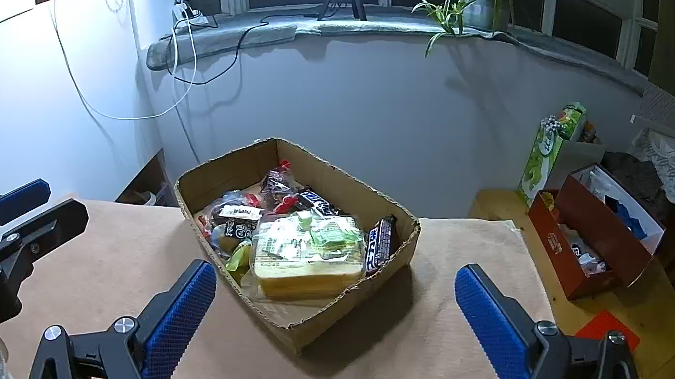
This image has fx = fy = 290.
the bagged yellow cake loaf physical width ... 10.9 cm
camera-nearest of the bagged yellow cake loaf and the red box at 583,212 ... The bagged yellow cake loaf
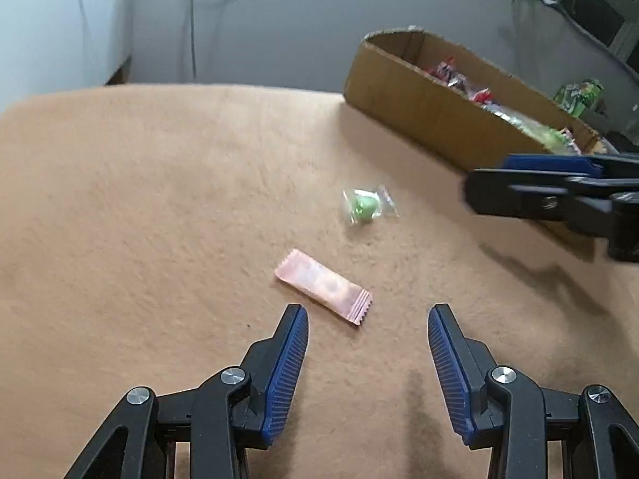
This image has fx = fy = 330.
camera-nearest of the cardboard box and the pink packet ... The pink packet
